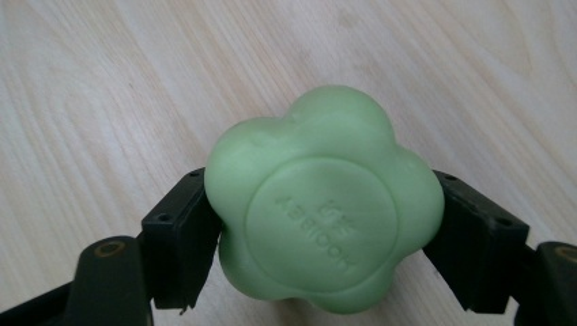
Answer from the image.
is the green flower-shaped soap at pixel (323, 218) further away than 4 cm from cam
(yes/no)
Answer: Yes
Pixel (226, 254) or pixel (566, 224): which one is nearer the camera?
Answer: Pixel (226, 254)
What is the distance between the camera and pixel (564, 146)? [cm]
Answer: 12.1 cm
How far off is pixel (221, 31) from whoever took this picture? [cm]
Answer: 12.5 cm
Can you estimate how far the green flower-shaped soap at pixel (323, 218) is from pixel (566, 224)? [cm]
Answer: 11.7 cm
Estimate how far from the lens pixel (287, 60) is. [cm]
Answer: 12.4 cm
Quick check: how far is pixel (564, 146) from pixel (287, 60)? [cm]
Answer: 11.9 cm
